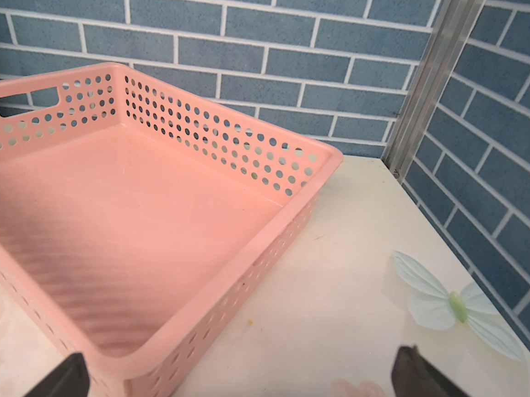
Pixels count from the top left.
**To get my fingers lined up with the pink basket located at <132, 201>, which way and how far do I move sideways, in cm?**
left by 10.9

